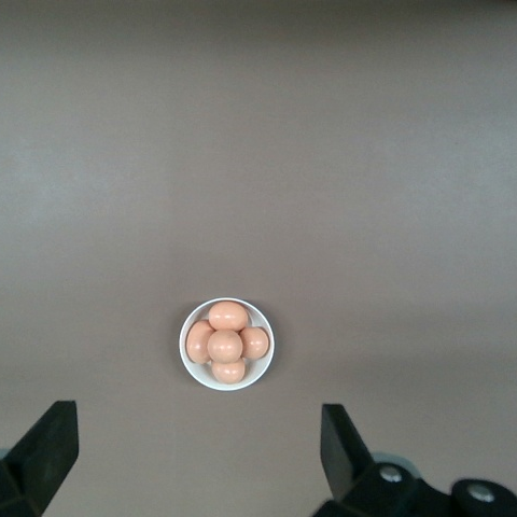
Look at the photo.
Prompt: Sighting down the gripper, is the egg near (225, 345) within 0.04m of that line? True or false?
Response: False

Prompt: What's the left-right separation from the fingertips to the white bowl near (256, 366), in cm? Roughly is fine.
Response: Taken left-right from the claw, the white bowl near (256, 366) is located 5cm right.

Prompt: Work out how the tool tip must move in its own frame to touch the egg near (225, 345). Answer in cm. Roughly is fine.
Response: Using the gripper's own axes, the move from the fingertips to the egg near (225, 345) is 1cm right, 8cm down and 34cm forward.

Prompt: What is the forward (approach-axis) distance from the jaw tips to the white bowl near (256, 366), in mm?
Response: Looking down the gripper's axis, the fingertips are behind the white bowl near (256, 366) by 361mm.

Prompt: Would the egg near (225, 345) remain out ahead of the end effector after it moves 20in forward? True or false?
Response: False

